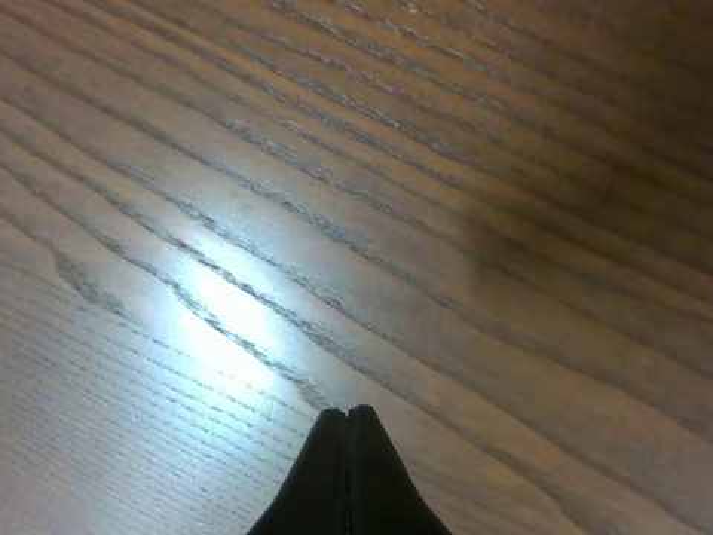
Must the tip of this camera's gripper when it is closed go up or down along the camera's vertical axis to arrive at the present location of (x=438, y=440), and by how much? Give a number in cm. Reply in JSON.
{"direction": "down", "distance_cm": 1.9}

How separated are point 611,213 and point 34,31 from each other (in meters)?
0.17

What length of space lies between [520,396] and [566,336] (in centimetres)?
2.2

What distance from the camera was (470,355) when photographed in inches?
5.52

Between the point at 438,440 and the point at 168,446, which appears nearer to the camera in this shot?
the point at 438,440

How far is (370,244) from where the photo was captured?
0.14m

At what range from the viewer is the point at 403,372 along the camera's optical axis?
0.478 feet

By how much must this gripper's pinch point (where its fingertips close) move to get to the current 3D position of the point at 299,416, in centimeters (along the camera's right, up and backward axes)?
(-1.5, -1.4, -6.2)

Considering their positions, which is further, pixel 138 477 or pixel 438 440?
pixel 138 477

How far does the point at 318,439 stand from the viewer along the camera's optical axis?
0.261 feet

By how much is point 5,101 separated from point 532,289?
0.17m

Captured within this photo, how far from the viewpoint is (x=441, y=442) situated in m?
0.15

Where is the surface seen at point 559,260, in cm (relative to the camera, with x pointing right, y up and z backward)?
(5.3, 0.2, -12.8)

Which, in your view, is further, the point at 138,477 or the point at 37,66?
the point at 138,477

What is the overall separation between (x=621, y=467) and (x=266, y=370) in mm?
110

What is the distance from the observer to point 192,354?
0.16 m

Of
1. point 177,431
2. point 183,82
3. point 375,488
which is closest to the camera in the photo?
point 375,488

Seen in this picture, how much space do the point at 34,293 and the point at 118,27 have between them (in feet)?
0.31

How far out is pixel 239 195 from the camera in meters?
0.14

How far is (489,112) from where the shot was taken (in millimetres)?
120

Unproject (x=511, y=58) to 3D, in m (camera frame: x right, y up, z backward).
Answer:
(0.037, 0.050, -0.116)

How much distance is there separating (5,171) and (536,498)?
198 millimetres

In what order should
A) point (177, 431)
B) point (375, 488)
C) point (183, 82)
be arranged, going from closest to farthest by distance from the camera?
point (375, 488) < point (183, 82) < point (177, 431)

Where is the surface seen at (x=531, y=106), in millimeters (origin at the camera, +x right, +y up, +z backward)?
(42, 39, -118)

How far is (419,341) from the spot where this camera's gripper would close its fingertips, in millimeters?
53

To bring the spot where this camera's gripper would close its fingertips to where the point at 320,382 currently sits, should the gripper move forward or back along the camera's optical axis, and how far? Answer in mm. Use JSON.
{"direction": "forward", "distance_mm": 57}

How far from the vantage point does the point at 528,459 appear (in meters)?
0.15
